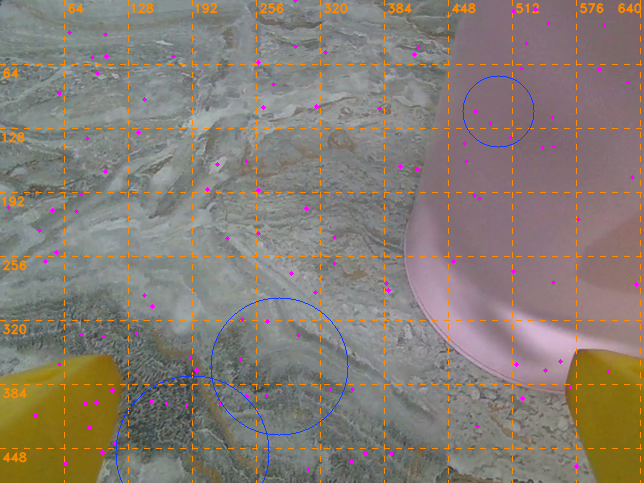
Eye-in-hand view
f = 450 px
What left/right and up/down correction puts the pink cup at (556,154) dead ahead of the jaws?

4.2 centimeters right, 4.4 centimeters up

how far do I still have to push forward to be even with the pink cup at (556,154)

1.4 centimeters

